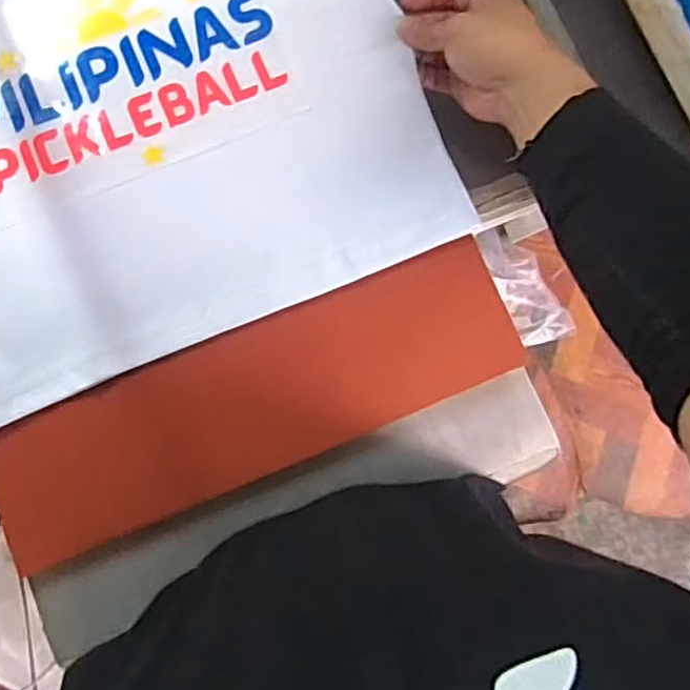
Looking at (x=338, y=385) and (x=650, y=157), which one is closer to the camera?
(x=650, y=157)

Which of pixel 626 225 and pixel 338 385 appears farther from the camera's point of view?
pixel 338 385

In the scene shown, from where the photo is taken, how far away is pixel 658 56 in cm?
49.3

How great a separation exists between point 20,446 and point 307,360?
0.226 m

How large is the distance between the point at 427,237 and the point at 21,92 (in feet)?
1.122

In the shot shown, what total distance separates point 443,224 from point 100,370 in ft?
0.934

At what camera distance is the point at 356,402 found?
0.535 m

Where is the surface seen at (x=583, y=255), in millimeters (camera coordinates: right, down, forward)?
(139, -57, 431)

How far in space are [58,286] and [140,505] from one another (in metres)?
0.176

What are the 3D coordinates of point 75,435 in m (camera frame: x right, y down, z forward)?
(-0.204, 0.069, 0.482)

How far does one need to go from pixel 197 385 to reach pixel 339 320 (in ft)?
0.401

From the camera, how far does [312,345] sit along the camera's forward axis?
0.529m

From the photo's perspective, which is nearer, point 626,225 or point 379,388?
point 626,225

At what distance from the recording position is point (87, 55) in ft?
1.607

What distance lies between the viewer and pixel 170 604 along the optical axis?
18.74 inches

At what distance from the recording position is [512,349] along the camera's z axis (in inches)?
21.59

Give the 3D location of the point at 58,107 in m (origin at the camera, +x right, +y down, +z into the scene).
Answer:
(-0.227, -0.188, 0.482)

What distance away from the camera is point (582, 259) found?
17.03 inches

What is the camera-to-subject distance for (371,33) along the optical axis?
526 millimetres

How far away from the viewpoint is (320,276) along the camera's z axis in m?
0.511

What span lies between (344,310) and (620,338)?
19.4 cm
